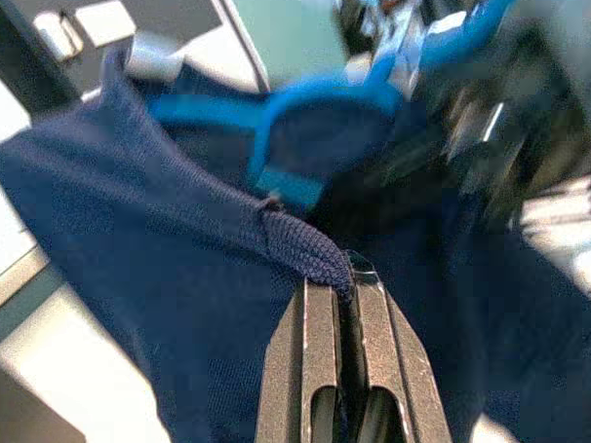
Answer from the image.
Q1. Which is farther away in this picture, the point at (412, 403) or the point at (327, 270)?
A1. The point at (327, 270).

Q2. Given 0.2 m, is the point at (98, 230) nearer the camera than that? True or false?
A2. True.

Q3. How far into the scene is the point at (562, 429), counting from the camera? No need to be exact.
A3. 0.13 m.

